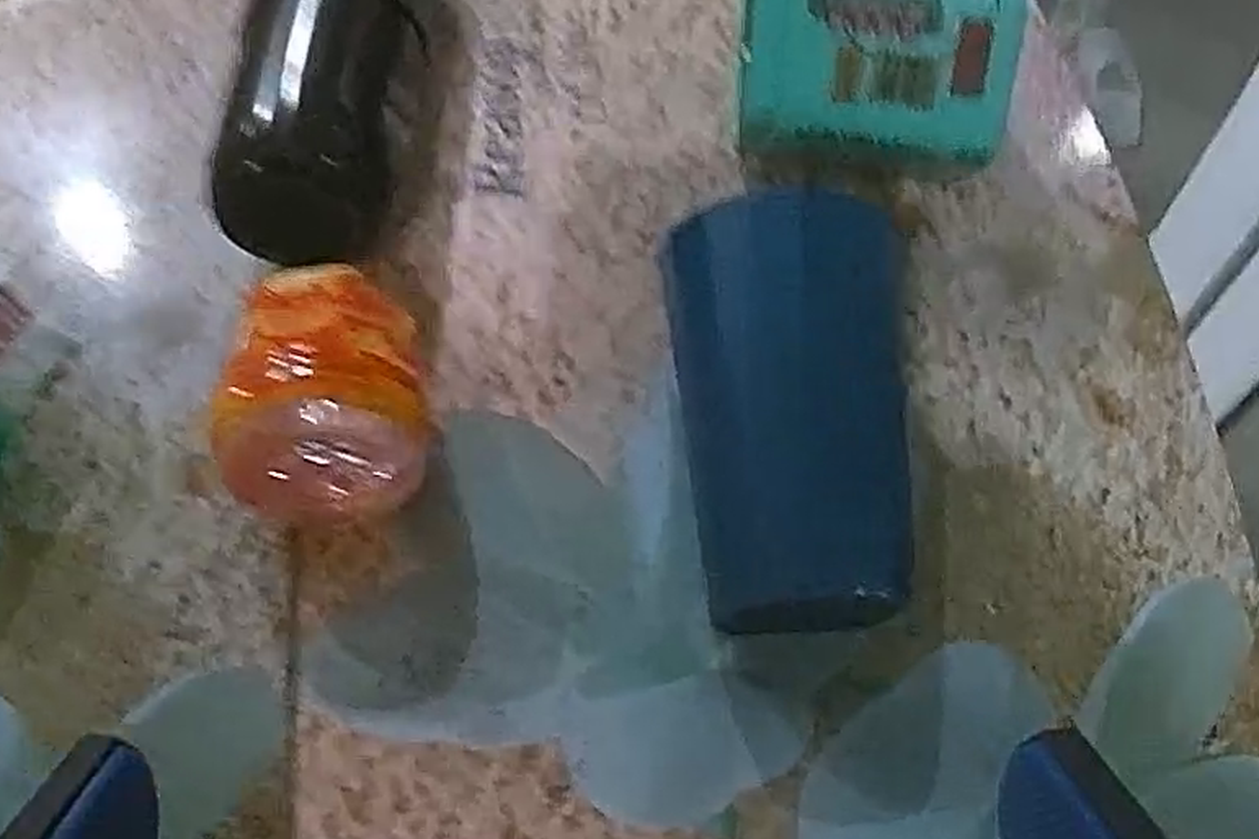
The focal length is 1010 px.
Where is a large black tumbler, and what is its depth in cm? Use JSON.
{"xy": [329, 110], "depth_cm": 30.8}
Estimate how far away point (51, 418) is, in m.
0.333
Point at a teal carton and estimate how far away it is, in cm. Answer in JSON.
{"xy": [882, 7], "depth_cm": 28.8}
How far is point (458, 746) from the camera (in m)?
0.283
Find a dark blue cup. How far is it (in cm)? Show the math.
Pixel: (782, 279)
Opposite edges: (682, 415), (903, 404)
Span in pixels = sqrt((903 - 682)^2 + (415 - 404)^2) = 221 px
Physical span ≈ 6.2 cm
Distance = focal length * physical span / span in pixels = 1010 * 6.2 / 221 = 28.3 cm
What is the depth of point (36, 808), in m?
0.089
